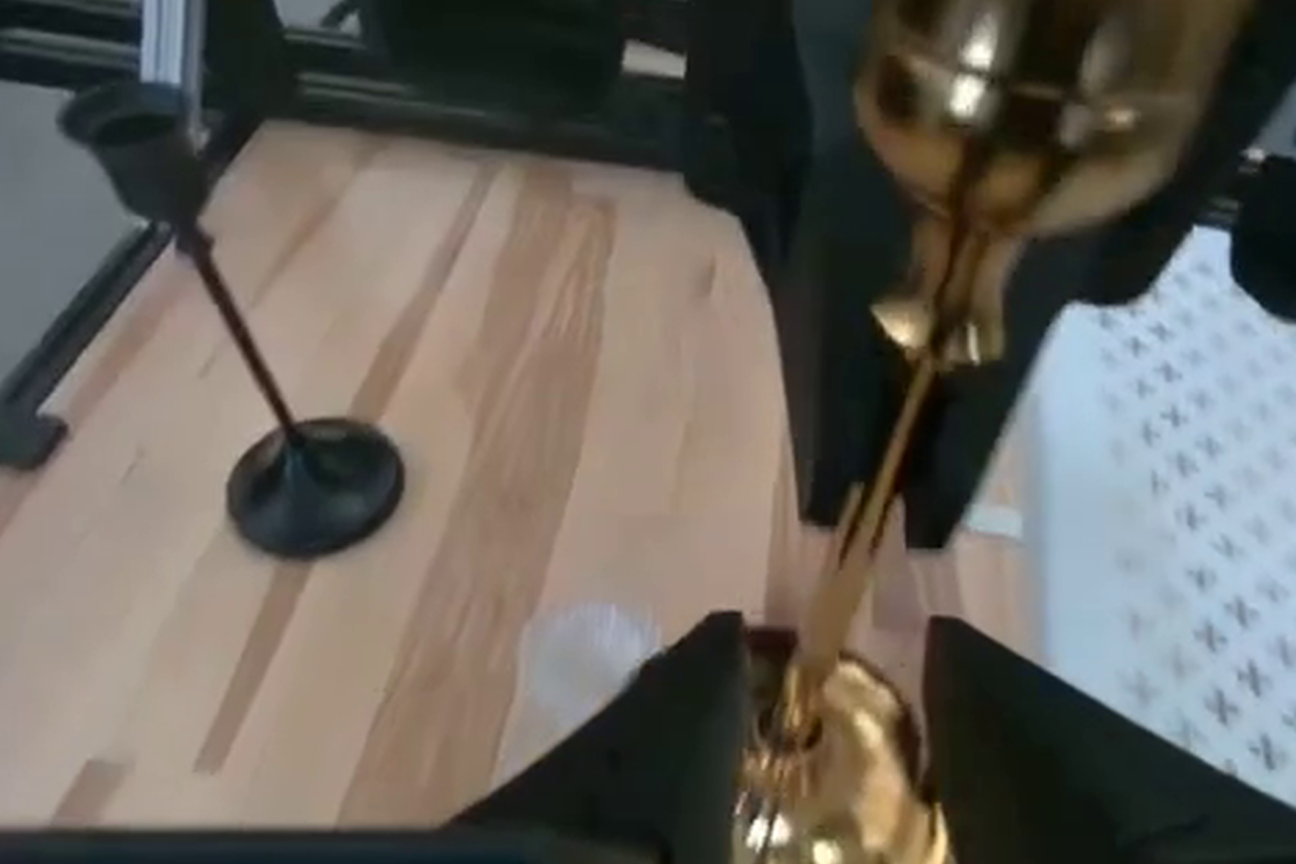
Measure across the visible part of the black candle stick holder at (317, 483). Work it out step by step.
Actual span ≈ 17.2 cm
Edges: (115, 86), (346, 547)
Span in pixels = sqrt((346 - 115)^2 + (547 - 86)^2) = 516 px
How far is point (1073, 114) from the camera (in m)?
0.073
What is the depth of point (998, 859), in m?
0.079
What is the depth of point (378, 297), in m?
0.447
